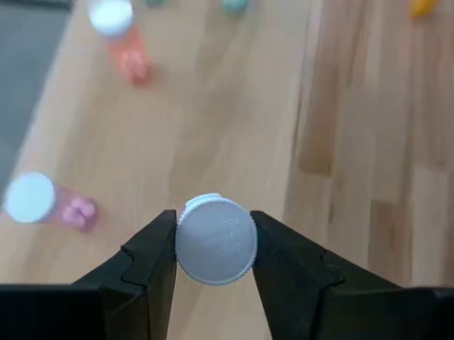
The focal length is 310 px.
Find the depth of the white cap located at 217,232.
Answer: 8.8 cm.
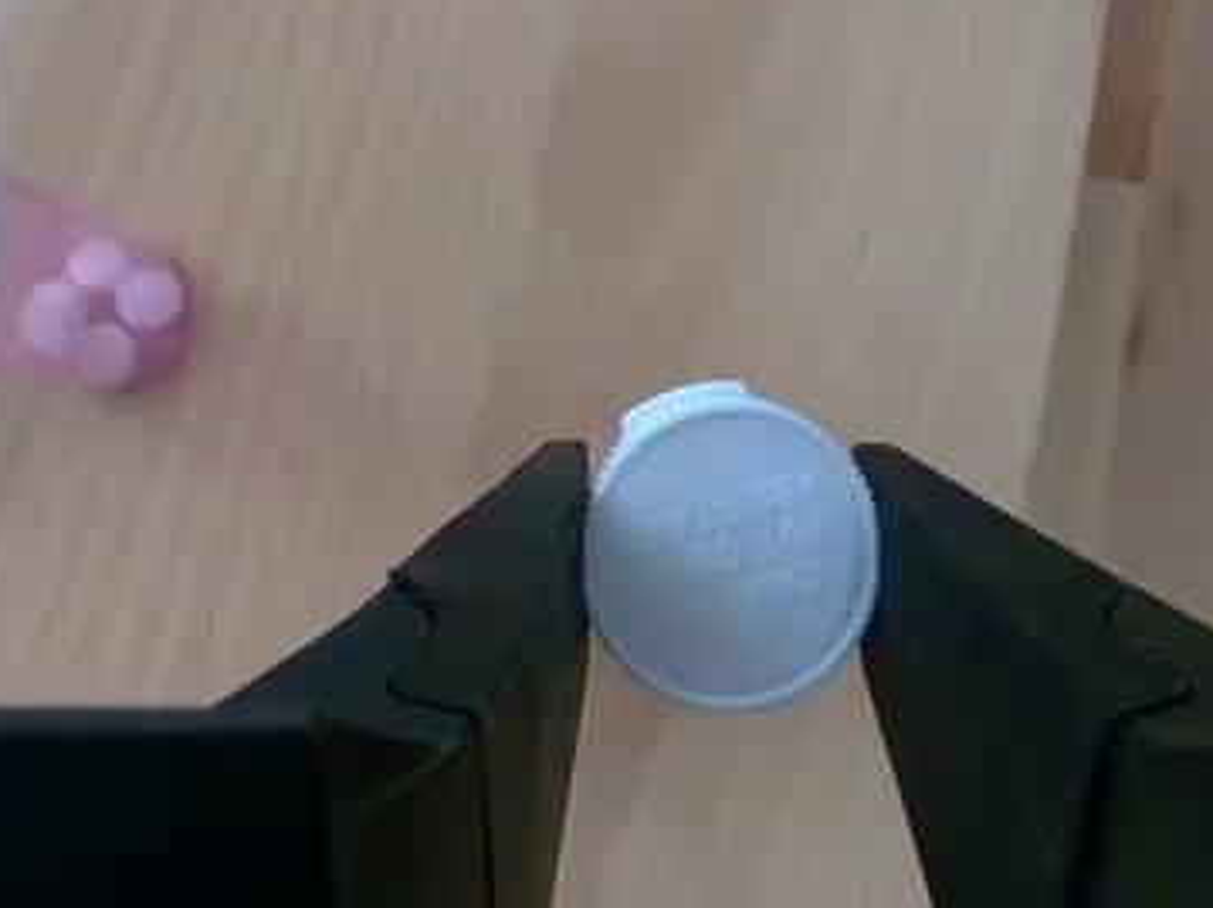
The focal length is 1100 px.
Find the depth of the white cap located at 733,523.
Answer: 8.7 cm.
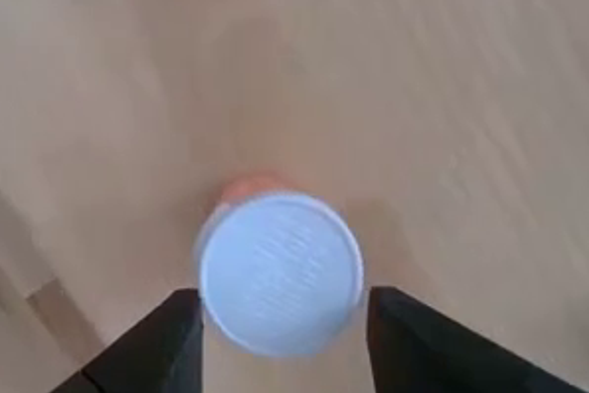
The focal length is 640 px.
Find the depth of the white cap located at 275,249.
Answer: 9.8 cm.
